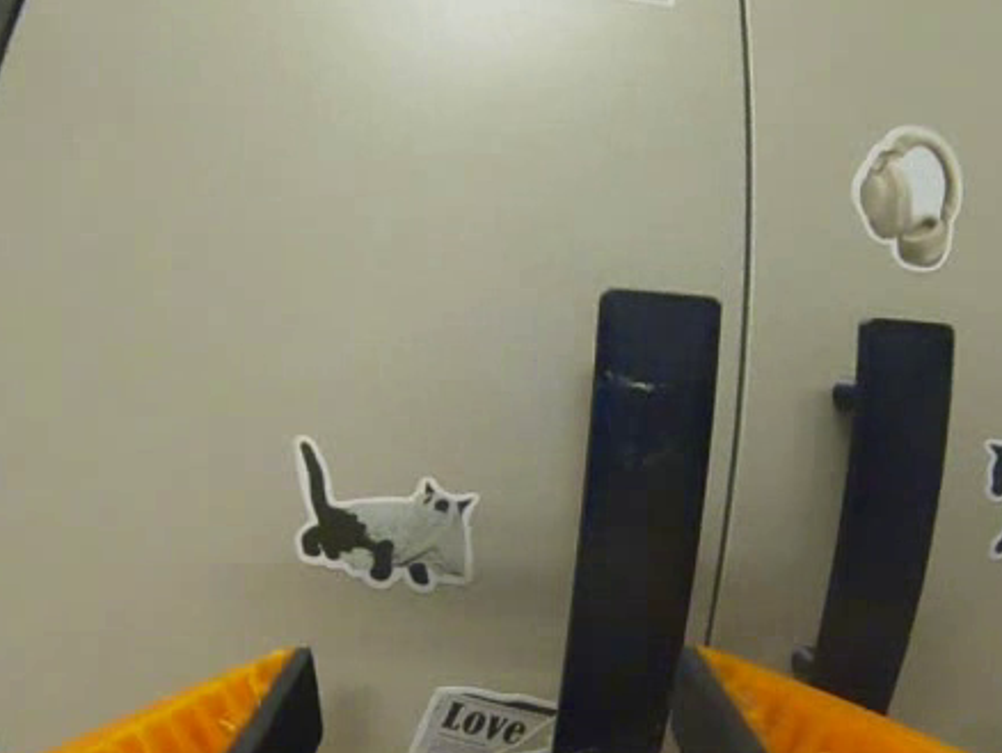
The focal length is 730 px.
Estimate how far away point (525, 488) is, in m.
0.185
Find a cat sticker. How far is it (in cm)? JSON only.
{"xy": [392, 527], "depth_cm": 18.3}
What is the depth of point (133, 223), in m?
0.188
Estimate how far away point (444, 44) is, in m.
0.193
